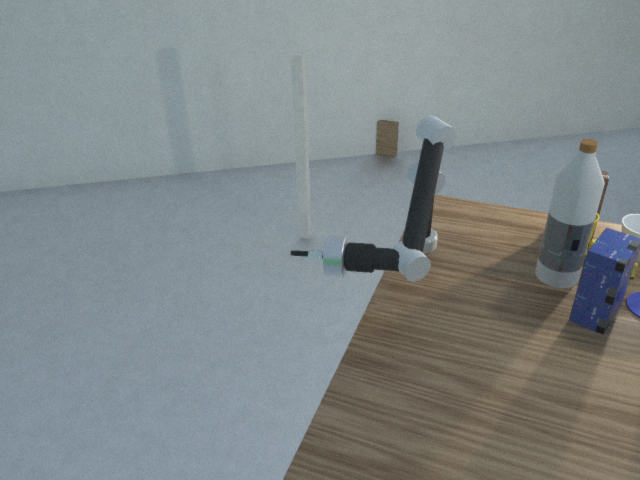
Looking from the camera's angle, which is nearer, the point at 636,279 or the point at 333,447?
the point at 333,447

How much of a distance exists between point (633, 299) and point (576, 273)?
4.68 inches

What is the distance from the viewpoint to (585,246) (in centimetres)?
123.7

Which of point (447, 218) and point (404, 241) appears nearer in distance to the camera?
point (404, 241)

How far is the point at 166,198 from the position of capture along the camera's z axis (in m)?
3.502

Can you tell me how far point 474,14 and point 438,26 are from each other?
220mm

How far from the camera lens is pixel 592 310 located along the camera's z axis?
1.155m

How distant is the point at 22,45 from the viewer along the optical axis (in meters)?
3.193

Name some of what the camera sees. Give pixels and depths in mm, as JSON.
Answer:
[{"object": "box", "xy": [604, 279], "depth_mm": 1110}]

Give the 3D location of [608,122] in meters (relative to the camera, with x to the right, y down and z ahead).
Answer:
(1.938, -0.789, 4.128)

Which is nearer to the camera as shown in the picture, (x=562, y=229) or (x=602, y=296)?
(x=602, y=296)

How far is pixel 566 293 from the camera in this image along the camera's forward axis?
4.162 feet

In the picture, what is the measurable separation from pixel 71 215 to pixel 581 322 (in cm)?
288.6

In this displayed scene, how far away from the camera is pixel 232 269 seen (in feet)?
9.596

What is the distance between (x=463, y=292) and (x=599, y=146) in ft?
10.365

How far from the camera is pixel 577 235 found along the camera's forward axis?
47.65 inches

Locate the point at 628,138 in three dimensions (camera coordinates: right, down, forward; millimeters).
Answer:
(2036, -670, 4055)

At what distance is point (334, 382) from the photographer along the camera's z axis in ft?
3.531
